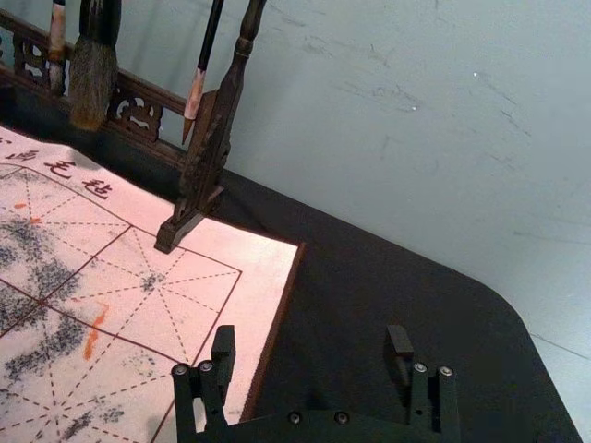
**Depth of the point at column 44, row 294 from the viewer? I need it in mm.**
Roughly 225 millimeters

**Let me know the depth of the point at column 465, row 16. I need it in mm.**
Roughly 331 millimeters

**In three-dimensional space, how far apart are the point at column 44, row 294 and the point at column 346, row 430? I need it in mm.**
Roughly 213 millimeters

